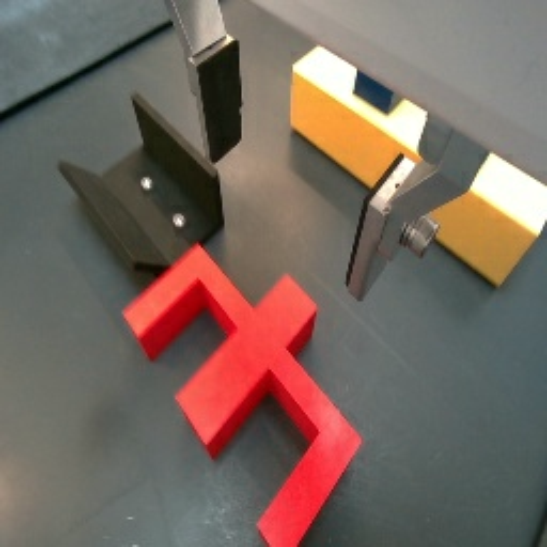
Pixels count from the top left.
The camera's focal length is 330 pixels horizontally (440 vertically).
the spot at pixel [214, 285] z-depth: 24.2 cm.
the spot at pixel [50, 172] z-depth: 33.9 cm.
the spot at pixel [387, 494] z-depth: 20.8 cm.
